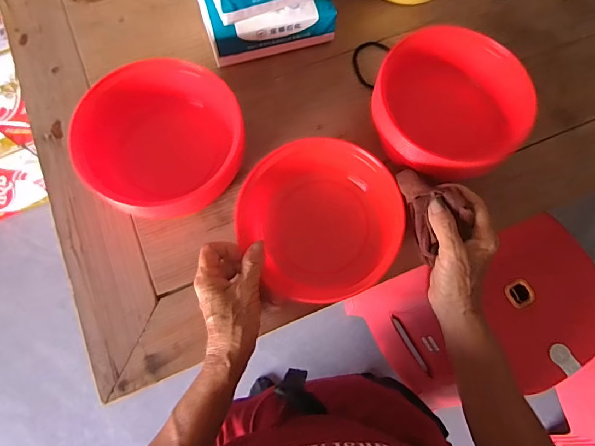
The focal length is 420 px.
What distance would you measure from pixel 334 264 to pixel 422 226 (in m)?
0.108

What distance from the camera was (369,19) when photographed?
58.6 cm

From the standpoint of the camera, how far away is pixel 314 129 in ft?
1.756

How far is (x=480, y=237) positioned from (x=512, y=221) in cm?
15.1

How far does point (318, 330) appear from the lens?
1279 millimetres

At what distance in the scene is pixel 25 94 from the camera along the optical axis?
0.547 metres

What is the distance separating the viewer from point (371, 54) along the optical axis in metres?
0.561

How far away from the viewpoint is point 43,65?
22.02 inches

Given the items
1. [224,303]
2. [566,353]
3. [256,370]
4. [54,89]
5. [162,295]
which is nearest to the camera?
[224,303]

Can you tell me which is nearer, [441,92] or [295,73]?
[441,92]

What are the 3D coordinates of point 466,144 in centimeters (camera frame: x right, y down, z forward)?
(19.4, -9.0, 47.4)

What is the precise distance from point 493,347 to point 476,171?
0.622ft

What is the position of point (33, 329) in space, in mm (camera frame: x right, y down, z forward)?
(-796, 323, 1310)

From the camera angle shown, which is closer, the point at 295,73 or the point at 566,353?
the point at 295,73

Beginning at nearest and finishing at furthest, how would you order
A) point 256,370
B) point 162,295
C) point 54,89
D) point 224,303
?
point 224,303 → point 162,295 → point 54,89 → point 256,370

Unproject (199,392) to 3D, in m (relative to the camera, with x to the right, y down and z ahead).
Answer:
(-0.084, 0.147, 0.368)

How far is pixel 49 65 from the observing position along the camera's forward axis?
0.560 meters

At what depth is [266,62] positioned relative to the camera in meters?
0.557

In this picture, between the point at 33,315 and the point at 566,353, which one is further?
the point at 33,315

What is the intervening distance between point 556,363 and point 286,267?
1.607ft

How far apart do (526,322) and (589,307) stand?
97 millimetres

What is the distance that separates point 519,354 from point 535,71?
1.425 ft

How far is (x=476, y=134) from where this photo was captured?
475 millimetres
